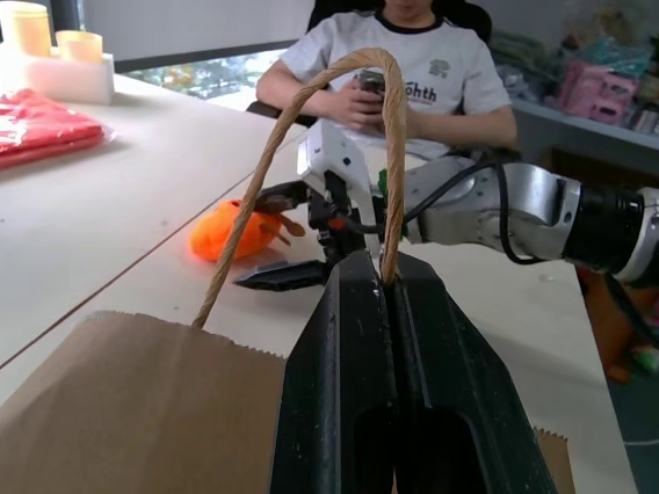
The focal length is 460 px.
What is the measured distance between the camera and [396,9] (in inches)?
42.22

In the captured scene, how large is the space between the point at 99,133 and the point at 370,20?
31.56 inches

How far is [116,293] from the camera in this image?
1.123ft

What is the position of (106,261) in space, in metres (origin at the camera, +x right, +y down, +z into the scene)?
(-0.182, 0.012, 0.371)

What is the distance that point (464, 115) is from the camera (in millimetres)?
1159

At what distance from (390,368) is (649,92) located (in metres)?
1.711

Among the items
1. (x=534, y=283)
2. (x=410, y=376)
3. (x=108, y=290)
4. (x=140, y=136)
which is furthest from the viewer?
(x=140, y=136)

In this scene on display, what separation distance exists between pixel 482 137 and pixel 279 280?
886 millimetres

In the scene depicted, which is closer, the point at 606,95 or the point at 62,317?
the point at 62,317

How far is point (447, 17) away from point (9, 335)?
1192 mm

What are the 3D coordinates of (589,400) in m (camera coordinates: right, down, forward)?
(0.197, 0.117, 0.346)

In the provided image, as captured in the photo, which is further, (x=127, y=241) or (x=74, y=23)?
(x=74, y=23)

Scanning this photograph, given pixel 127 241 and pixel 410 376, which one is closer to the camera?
pixel 410 376

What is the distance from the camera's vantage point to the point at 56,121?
0.526 m

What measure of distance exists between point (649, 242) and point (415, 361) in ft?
1.030

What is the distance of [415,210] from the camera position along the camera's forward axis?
332 mm

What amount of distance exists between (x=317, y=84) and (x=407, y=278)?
6.1cm

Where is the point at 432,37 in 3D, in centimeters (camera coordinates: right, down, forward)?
(24.8, -50.8, 109.2)

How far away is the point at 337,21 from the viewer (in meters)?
1.126

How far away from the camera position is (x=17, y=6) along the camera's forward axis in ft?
1.974

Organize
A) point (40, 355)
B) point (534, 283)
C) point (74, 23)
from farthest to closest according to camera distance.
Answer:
point (74, 23) > point (534, 283) > point (40, 355)

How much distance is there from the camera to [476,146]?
111.3 cm

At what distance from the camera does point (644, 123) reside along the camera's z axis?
138.9 cm
